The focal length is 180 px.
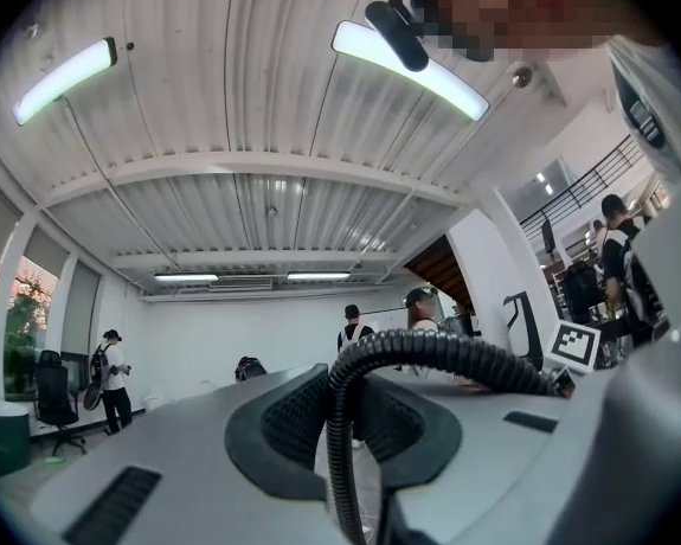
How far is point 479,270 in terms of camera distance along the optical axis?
7.590 ft

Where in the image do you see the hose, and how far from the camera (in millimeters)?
[432,351], 75 millimeters

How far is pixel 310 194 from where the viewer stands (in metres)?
1.974

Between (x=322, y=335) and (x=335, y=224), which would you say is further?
(x=322, y=335)

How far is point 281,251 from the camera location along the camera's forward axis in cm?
289.4

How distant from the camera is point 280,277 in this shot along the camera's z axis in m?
3.891

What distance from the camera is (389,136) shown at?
1.423 metres

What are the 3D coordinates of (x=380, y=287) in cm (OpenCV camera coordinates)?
(108.2, 39.4, 472.7)

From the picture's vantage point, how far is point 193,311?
3.300 metres

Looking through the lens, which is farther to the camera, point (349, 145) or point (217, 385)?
point (217, 385)

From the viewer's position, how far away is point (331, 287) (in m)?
4.367

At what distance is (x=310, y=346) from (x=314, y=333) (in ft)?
1.032

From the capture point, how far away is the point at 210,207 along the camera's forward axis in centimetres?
179.0

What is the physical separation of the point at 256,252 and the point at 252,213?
0.855 m

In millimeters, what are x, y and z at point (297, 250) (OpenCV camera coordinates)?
(-727, -379, 2995)

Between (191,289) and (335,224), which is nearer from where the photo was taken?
(335,224)

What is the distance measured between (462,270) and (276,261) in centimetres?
297.8

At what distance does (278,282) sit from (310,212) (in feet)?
8.119
